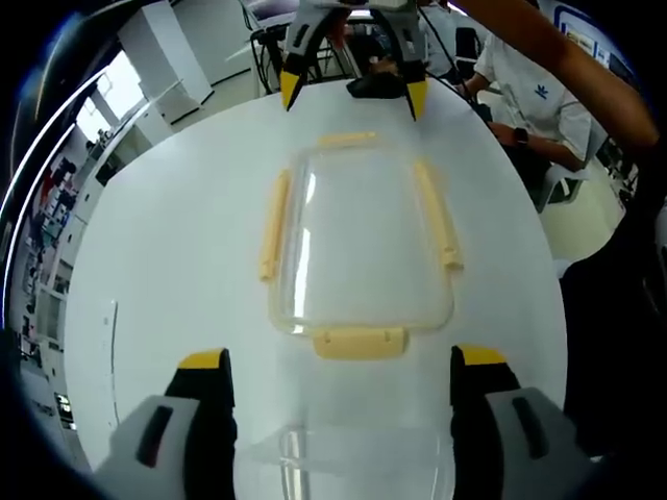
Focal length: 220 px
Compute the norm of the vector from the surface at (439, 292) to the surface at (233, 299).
approximately 170 mm

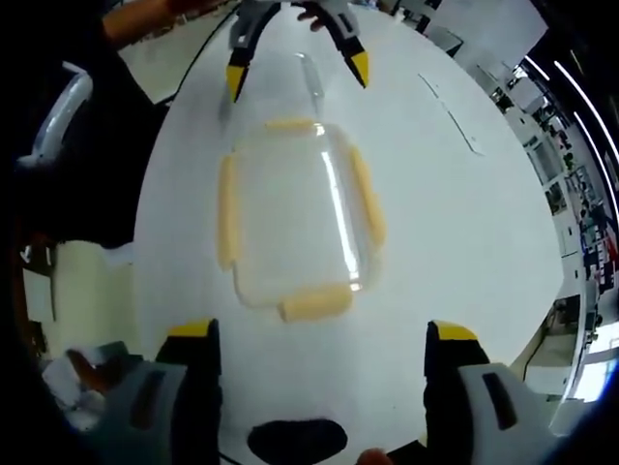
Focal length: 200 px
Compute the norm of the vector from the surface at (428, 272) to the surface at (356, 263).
approximately 93 mm

